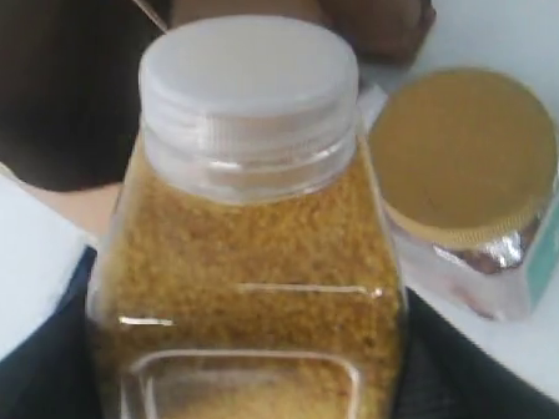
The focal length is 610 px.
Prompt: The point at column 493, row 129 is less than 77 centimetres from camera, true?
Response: yep

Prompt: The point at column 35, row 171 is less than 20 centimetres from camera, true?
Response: nope

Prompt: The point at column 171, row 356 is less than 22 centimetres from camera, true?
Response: yep

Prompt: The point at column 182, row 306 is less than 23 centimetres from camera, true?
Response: yep

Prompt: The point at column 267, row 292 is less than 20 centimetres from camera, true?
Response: yep

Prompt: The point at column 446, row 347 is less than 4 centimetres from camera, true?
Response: nope

